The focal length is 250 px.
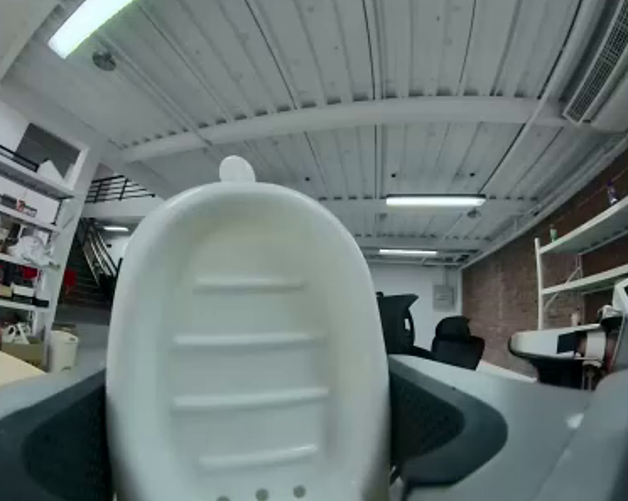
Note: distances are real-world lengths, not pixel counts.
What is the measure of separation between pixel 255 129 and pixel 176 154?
1362 mm

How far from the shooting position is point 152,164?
3.087 m

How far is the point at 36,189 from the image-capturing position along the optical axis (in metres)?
1.724

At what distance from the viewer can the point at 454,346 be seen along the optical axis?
1597 millimetres

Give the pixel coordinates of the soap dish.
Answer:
(250,385)

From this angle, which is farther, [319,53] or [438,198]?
[438,198]

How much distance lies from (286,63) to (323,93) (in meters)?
0.430

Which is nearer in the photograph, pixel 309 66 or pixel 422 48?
pixel 422 48

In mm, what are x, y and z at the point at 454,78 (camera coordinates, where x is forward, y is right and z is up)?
(1712, 1165, 1296)

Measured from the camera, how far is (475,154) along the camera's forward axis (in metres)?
2.602

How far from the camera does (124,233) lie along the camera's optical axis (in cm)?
535.8

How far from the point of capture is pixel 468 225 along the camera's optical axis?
4584 millimetres

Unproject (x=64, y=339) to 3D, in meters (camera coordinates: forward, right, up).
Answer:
(1.621, -2.293, -0.919)

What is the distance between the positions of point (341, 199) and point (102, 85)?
3540 mm

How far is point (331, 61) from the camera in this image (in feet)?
5.462

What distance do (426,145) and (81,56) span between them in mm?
3436

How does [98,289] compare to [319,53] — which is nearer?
[319,53]

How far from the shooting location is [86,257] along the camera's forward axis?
4.981 meters
